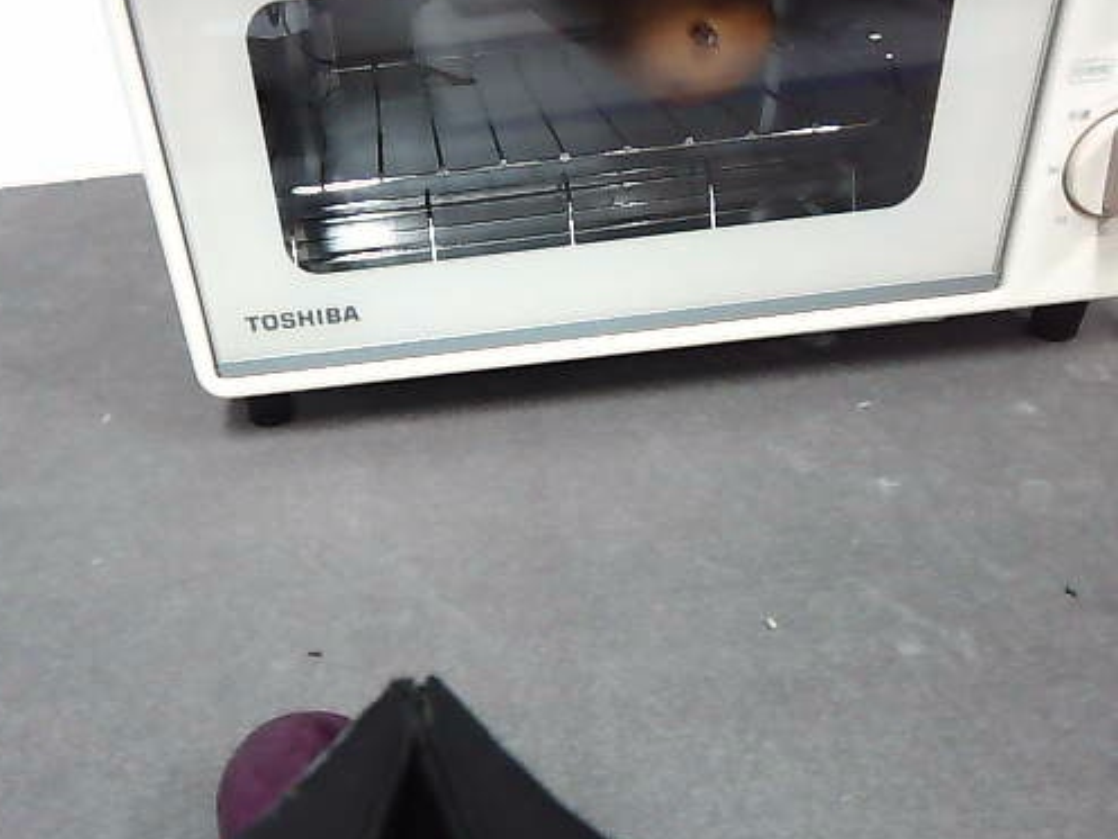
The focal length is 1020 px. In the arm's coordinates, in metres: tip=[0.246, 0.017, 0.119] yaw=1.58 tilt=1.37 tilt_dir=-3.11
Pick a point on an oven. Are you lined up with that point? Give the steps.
Oven: at (415, 217)
Where the gripper would land if it went straight down: below the image
Offset right in the image ~ -0.004 m
Offset up in the image ~ 0.267 m
Image right, in the arm's axes = (cos(yaw), sin(yaw)) = (cos(1.58), sin(1.58)) = (-0.009, 1.000)
Image up, in the arm's axes = (-sin(yaw), cos(yaw)) = (-1.000, -0.009)
Move = offset right * image right + offset up * image up = -0.004 * (-0.009, 1.000) + 0.267 * (-1.000, -0.009) = (-0.267, -0.006) m
Goal = tip + move = (0.246, 0.017) + (-0.267, -0.006) = (-0.021, 0.011) m
Length of the move = sqrt((-0.267)**2 + (-0.006)**2) = 0.267 m
Lined up (within 0.02 m)? 0.267 >= 0.02, so no
